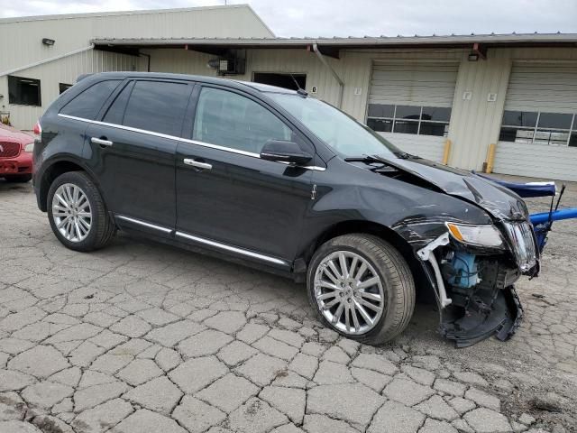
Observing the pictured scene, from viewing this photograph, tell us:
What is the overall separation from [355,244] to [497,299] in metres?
1.32

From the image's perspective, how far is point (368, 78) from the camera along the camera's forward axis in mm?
14945

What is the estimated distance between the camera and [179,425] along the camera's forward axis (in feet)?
7.56

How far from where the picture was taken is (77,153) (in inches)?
174

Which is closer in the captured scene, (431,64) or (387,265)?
(387,265)

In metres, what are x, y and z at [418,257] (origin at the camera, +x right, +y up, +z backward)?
(0.83, -0.26, -2.95)

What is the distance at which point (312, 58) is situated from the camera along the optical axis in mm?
15828

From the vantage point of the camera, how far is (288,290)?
4.11 metres

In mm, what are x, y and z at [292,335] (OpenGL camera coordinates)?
(29, -842, -3303)

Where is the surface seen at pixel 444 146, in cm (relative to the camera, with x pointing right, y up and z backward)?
(475, 213, -1420)

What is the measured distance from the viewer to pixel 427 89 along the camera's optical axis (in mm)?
14234

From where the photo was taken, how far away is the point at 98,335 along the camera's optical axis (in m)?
3.10

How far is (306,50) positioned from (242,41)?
2.20 metres

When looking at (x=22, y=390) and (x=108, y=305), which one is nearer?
(x=22, y=390)

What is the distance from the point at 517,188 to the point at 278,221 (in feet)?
7.18

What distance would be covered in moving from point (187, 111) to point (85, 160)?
3.94 ft

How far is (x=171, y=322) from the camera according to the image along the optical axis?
11.0 ft

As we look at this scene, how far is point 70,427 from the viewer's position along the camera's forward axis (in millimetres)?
2246

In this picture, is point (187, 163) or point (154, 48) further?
point (154, 48)

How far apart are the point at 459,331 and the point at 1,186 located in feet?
26.3

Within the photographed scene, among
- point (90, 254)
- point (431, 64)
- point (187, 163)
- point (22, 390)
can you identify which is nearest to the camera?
point (22, 390)

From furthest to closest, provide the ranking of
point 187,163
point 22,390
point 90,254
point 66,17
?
point 66,17, point 90,254, point 187,163, point 22,390

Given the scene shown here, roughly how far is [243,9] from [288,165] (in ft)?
82.2
